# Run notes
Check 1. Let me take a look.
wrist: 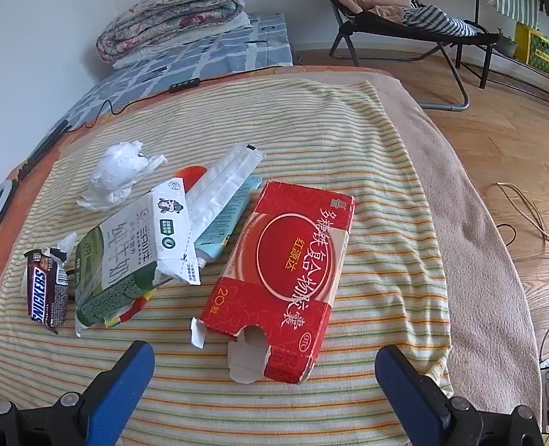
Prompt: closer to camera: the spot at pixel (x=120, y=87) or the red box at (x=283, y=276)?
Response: The red box at (x=283, y=276)

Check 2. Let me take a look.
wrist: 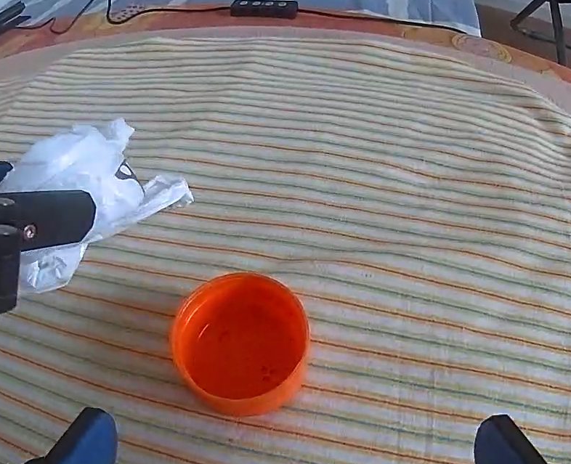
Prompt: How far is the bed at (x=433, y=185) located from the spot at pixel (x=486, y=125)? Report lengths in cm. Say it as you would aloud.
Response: Seven centimetres

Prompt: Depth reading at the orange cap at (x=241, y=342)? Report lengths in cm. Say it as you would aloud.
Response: Sixteen centimetres

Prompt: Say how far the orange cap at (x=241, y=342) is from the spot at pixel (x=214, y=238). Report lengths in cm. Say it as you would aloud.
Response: Six centimetres

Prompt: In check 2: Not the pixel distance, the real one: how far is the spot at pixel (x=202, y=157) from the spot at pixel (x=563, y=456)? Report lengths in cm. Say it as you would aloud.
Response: Twenty-two centimetres

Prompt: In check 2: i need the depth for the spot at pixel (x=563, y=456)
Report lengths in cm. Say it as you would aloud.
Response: Thirteen centimetres

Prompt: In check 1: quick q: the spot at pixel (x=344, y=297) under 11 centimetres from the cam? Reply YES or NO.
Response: NO

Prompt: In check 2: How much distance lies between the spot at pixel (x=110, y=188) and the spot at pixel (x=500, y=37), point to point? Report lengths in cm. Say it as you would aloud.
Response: One hundred forty-two centimetres

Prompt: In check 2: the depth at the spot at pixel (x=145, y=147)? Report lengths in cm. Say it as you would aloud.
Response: Twenty-five centimetres

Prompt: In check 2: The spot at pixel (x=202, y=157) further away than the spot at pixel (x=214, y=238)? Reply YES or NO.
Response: YES

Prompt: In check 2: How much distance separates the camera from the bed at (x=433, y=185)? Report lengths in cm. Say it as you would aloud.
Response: Twenty-two centimetres

